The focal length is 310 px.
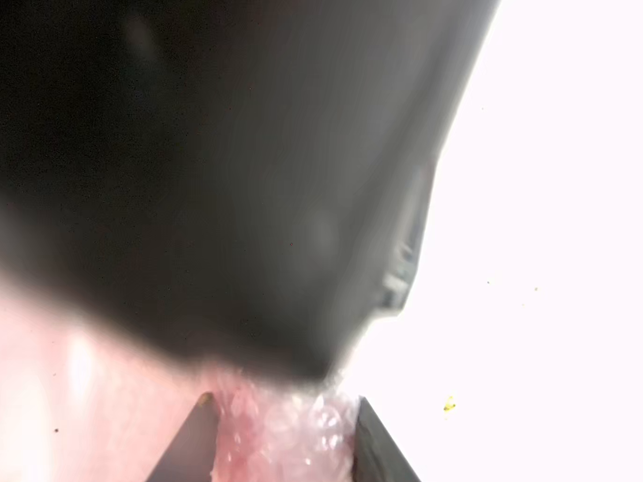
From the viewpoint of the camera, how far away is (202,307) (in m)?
0.142

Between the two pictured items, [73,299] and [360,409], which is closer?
[360,409]

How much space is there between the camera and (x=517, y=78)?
0.422 feet

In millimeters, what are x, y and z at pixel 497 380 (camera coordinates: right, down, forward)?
(70, 53, 141)

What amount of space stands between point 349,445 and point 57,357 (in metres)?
0.157

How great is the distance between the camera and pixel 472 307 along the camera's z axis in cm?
13.8

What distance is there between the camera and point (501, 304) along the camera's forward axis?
138 millimetres

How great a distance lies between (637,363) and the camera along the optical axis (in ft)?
0.455

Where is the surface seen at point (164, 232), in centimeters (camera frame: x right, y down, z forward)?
(-7.5, -0.4, 14.0)

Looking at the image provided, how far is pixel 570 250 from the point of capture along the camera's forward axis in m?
0.135

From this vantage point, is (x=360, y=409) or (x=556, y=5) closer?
(x=360, y=409)

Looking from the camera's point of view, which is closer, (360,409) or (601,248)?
(360,409)

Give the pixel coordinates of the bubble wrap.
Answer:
[280,441]

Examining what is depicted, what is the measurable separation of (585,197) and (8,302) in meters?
0.268

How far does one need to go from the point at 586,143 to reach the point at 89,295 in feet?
0.730

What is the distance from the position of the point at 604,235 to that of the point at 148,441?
21.6 centimetres

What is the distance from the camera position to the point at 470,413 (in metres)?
0.143

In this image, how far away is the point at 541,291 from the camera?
0.449 feet
